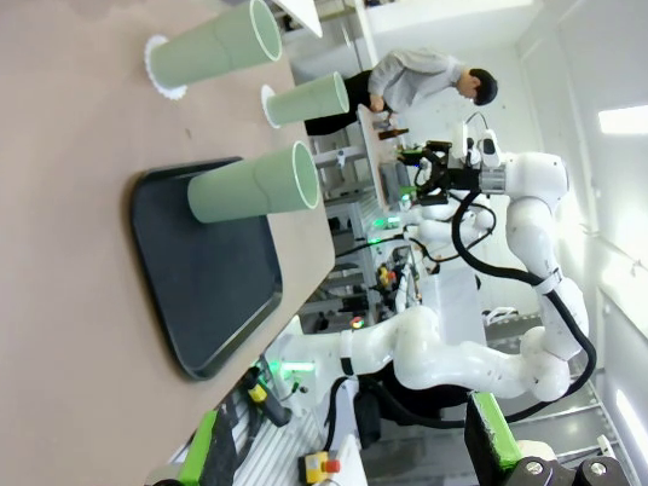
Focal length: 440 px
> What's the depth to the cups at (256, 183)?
The cups at (256, 183) sits 0.52 m from the camera.
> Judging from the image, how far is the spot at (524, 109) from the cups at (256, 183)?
In the real scene, the spot at (524, 109) and the cups at (256, 183) are separated by 5.01 m, point to point.
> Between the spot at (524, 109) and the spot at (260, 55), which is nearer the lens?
The nearer to the camera, of the spot at (260, 55) and the spot at (524, 109), is the spot at (260, 55).
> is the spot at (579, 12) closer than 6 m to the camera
yes
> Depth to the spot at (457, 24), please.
The spot at (457, 24) appears at a camera distance of 3.62 m.
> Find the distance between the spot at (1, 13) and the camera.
The spot at (1, 13) is at a depth of 0.29 m.
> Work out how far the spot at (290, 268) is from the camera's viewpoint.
The range from the camera to the spot at (290, 268) is 0.87 m.
